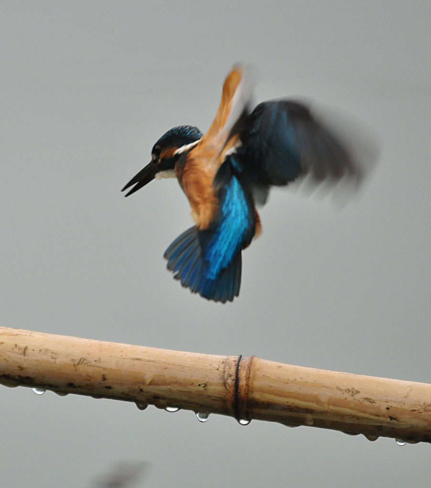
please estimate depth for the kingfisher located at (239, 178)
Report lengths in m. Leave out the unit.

0.575

